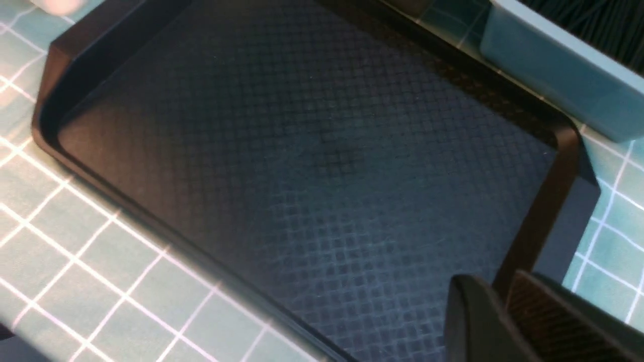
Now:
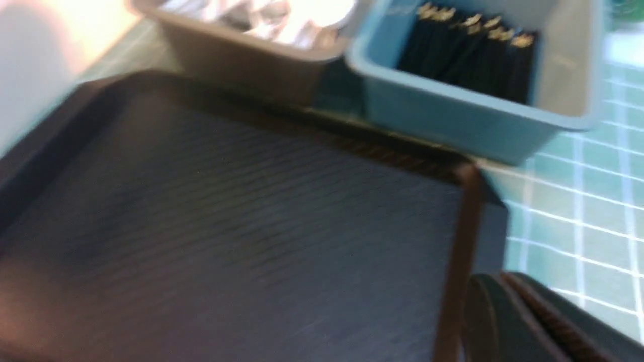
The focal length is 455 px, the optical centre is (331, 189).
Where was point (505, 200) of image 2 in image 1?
[597, 177]
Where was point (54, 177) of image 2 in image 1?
[152, 30]
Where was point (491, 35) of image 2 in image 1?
out of view
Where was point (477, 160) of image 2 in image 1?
[579, 125]
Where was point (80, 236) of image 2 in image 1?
[172, 101]
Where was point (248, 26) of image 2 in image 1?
out of view
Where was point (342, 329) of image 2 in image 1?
[404, 259]
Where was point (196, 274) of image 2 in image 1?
[278, 169]
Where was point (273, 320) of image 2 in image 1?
[342, 233]
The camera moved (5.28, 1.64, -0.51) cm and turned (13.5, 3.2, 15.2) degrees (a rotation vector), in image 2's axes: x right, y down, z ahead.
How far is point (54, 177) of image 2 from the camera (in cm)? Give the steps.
Same point in image 1: (152, 30)
Lens distortion: small
Without the rotation = (152, 30) rotated by (-13.5, -3.2, -15.2) degrees = (109, 193)
Disparity in x = 109 - 54 = 55 px
Pixels from centre = 109 - 331 = -222 px
Depth = (focal length · move right - pixels from centre · move ahead) / disparity = (455 · 5.28 - (-222) · (-0.51)) / 55 = (2402.4 - 113.22) / 55 = 2289.18 / 55 = 41.6 cm
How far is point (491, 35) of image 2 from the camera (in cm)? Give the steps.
Same point in image 1: out of view, so can't triangulate
Estimated depth ≈ 58.0 cm
